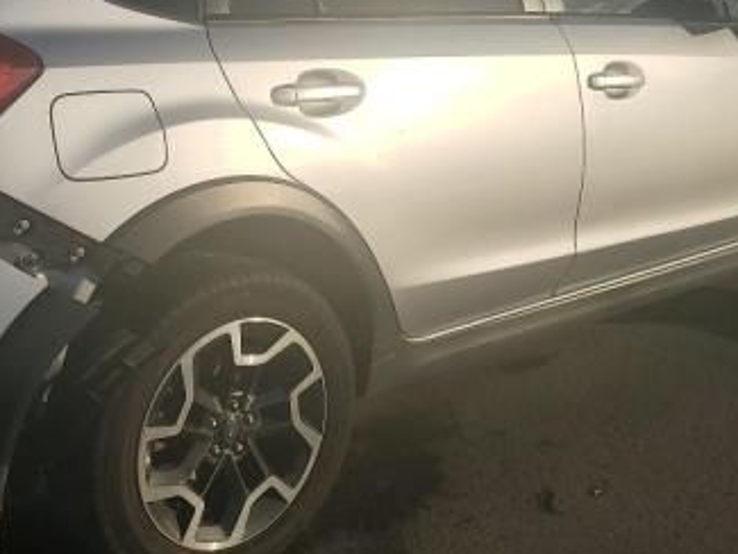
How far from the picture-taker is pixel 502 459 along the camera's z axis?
11.5 ft

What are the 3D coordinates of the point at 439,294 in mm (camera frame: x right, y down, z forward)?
(190, 45, 3134)

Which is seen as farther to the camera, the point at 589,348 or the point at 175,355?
the point at 589,348

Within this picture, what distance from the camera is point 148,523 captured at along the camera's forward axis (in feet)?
8.51

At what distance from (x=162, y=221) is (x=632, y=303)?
195 cm

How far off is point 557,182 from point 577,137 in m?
0.15

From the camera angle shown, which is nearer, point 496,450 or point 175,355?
point 175,355

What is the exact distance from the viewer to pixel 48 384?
2347 millimetres

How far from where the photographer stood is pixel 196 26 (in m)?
2.54

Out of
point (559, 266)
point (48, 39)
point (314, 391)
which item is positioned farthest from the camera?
point (559, 266)

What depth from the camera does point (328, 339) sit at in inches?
111

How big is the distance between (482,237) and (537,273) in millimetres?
315

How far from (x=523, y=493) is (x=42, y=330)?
1.59 meters

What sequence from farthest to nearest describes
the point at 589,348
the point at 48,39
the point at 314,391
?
the point at 589,348
the point at 314,391
the point at 48,39

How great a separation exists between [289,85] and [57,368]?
84 centimetres

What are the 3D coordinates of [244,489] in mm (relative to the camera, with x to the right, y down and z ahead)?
(-306, 516, 2799)

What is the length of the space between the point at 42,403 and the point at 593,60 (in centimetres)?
191

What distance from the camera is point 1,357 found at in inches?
89.3

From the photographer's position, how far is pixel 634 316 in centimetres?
482

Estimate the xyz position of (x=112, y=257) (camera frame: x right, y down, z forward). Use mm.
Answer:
(-544, -40, 2381)

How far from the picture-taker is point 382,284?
2950 mm

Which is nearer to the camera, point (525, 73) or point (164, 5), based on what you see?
point (164, 5)

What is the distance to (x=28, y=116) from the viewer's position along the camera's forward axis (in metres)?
2.24
